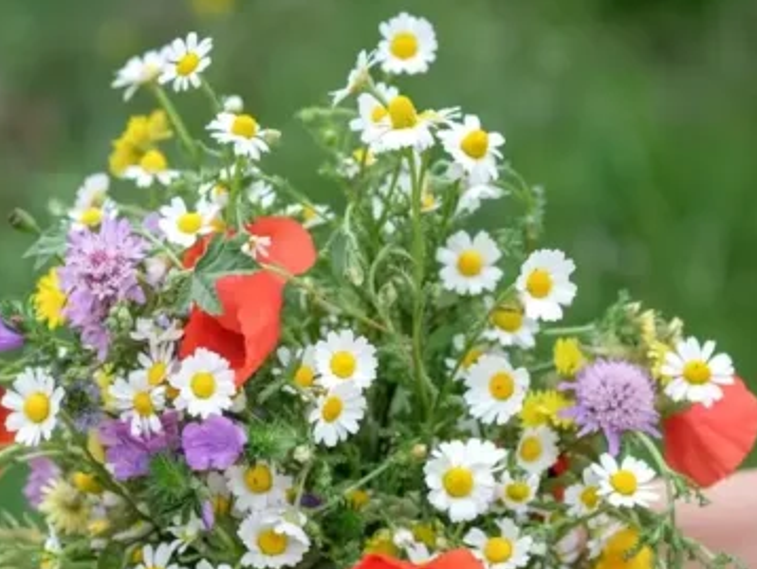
camera to the bouquet of wildflowers @ 294,447 distance pls 87.8 cm
Estimate, in the real 3D scene, the distance from the bouquet of wildflowers @ 294,447 to the pink scabiosa flower @ 614,402. 11.6 cm
How far is the pink scabiosa flower @ 614,402 from me, looking through this camera? 89.2 cm
Give the depth of pixel 656,358 relative to the camera. 90.3 cm
What's the depth of pixel 457,567 in this frame? 85.7 cm
depth of pixel 278,436 87.2 cm
